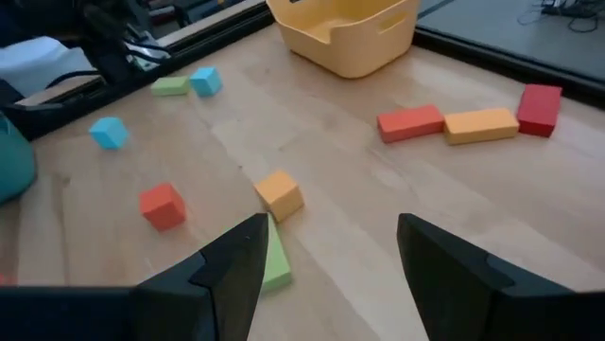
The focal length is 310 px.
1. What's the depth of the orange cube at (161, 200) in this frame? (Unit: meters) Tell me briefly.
The orange cube at (161, 200) sits 0.284 m from the camera.
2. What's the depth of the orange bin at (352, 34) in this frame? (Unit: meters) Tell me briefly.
The orange bin at (352, 34) sits 0.345 m from the camera.
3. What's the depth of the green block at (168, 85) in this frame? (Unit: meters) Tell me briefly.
The green block at (168, 85) sits 0.468 m from the camera.
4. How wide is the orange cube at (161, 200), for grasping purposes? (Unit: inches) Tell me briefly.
To fit around the orange cube at (161, 200), the fingers should spread 1.5 in.
